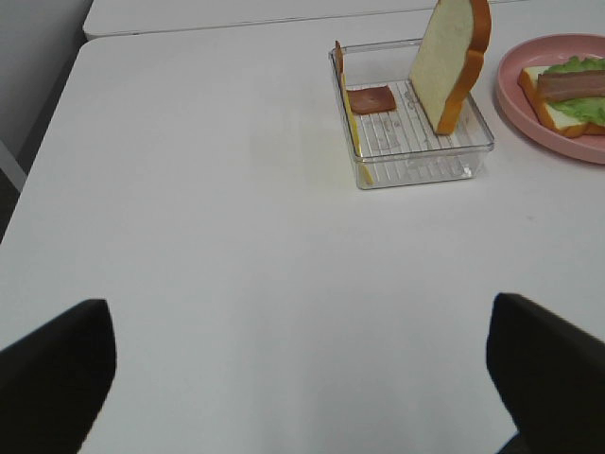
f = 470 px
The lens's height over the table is 0.35 m.
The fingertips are 0.24 m off the table.
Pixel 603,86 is 0.04 m above the table.
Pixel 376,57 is 0.03 m above the table.
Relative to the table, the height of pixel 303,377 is 0.00 m.
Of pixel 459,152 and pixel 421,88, pixel 421,88 is lower.
